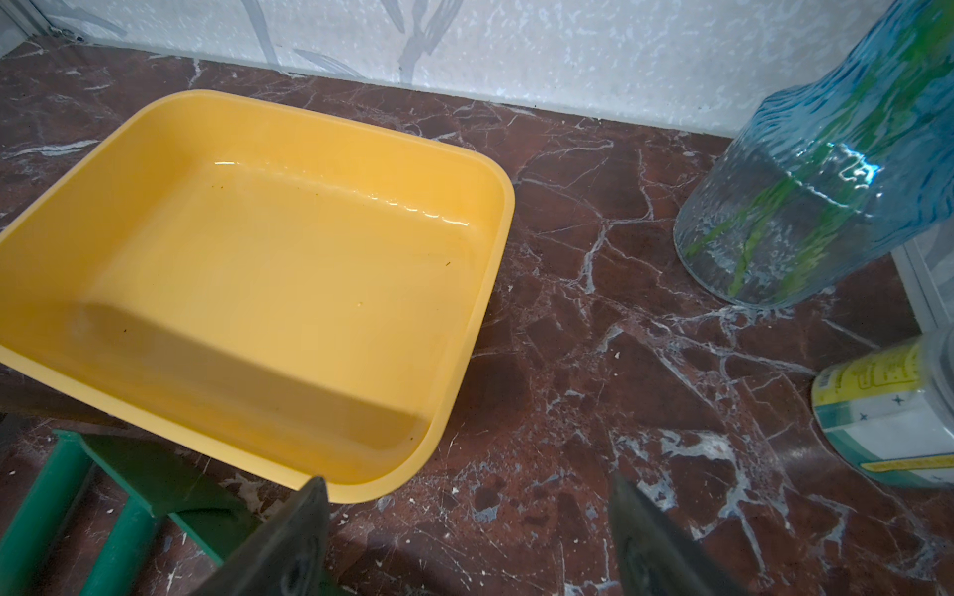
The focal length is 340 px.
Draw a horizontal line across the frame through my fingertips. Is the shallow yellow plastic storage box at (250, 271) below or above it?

above

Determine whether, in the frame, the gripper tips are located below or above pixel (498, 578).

above

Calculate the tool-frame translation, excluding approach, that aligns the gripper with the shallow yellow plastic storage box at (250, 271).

20.1 cm to the left / 2.8 cm down

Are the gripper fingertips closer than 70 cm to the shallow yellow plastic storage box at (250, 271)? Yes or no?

yes

